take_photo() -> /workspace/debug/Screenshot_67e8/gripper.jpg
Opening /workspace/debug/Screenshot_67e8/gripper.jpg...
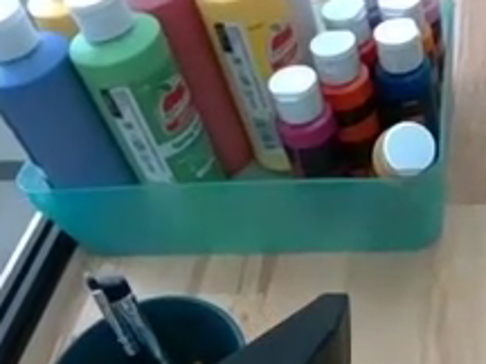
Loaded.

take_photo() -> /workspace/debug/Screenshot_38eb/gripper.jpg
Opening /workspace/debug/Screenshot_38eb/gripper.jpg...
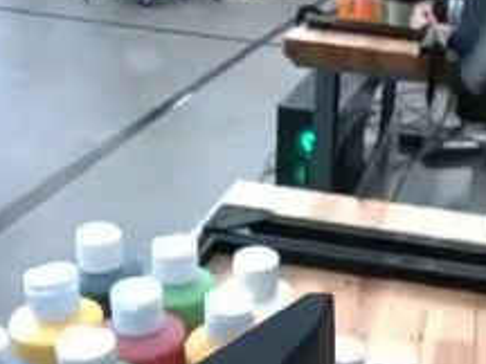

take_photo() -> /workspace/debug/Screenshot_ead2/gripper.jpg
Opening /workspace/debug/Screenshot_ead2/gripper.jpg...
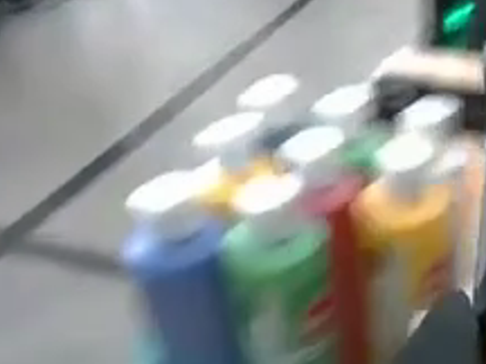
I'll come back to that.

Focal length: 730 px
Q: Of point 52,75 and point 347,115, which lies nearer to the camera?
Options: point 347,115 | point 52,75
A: point 347,115
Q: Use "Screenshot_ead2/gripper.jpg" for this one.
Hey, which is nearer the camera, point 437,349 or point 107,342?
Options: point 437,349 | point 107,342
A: point 437,349
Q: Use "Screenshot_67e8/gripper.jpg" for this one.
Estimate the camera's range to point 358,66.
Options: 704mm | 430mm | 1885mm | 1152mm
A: 430mm
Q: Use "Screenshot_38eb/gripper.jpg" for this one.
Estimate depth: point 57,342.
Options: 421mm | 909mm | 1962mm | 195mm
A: 421mm
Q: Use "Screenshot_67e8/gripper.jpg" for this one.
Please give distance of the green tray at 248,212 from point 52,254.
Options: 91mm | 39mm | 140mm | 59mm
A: 140mm
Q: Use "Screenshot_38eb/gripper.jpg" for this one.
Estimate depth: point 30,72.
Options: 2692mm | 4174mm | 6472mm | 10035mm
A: 4174mm
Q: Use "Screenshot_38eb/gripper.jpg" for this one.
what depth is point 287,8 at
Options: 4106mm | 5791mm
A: 5791mm
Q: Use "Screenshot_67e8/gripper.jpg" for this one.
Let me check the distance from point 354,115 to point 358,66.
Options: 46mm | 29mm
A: 29mm
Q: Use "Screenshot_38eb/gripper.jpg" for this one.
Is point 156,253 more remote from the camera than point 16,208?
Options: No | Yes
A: No
